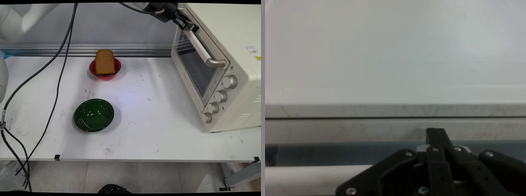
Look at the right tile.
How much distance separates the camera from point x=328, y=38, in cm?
24.5 cm
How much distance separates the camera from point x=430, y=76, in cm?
21.1 cm
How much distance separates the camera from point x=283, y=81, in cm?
20.2 cm
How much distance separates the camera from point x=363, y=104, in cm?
18.9 cm
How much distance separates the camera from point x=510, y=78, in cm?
21.1 cm
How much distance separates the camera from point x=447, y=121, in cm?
20.3 cm
